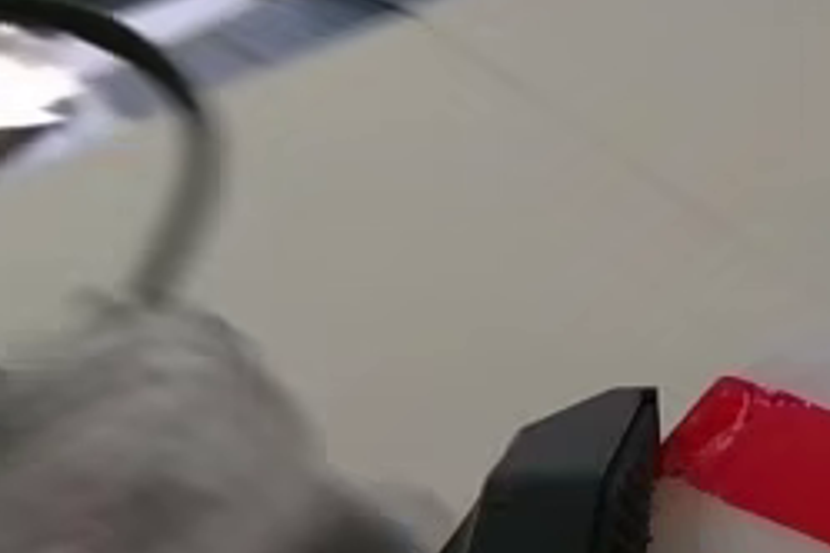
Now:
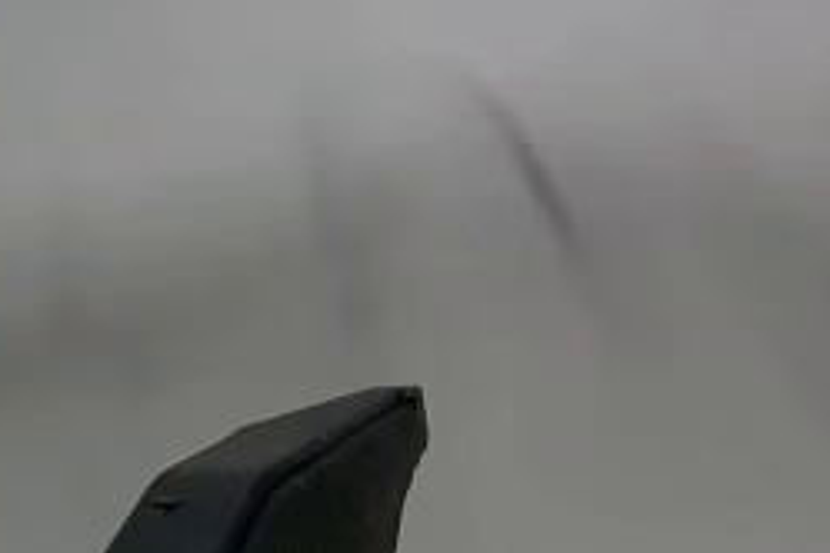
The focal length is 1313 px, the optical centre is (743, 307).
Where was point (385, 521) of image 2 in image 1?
on the gripper
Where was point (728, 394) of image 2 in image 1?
out of view
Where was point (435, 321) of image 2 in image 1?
out of view
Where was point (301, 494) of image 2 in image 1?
on the gripper
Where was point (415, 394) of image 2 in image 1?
on the gripper
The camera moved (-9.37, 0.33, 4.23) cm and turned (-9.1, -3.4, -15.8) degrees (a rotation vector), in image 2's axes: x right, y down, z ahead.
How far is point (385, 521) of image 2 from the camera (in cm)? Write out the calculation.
Same point in image 1: it moves with the camera, so can't triangulate
Depth ≈ 9.6 cm
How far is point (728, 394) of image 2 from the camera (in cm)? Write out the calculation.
Same point in image 1: out of view, so can't triangulate
Depth ≈ 30.2 cm
